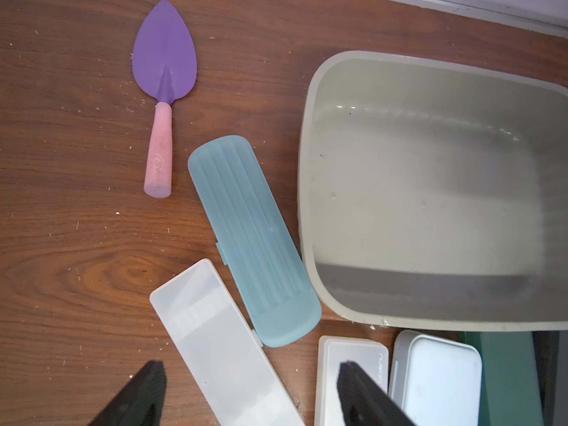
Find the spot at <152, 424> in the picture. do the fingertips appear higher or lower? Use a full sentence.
The fingertips are higher in the picture.
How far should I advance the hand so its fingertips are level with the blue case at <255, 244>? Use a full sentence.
Projected onto the approach axis, the distance from the fingertips to the blue case at <255, 244> comes to 6.5 inches.
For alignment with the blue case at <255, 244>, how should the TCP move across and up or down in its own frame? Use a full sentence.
The sideways and vertical offset from the gripper's axis to the blue case at <255, 244> is 0.2 inches right and 2.0 inches down.
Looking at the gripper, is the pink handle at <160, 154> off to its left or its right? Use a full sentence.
To bring the tool in line with the pink handle at <160, 154>, nudge it left.
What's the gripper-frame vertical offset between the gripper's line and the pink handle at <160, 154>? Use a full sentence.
Seen from the wrist camera, the pink handle at <160, 154> sits off the gripper axis vertically, at 1.5 inches up.
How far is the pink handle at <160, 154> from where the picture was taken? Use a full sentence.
The distance from the camera to the pink handle at <160, 154> is 9.8 inches.
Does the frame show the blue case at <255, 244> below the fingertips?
No.
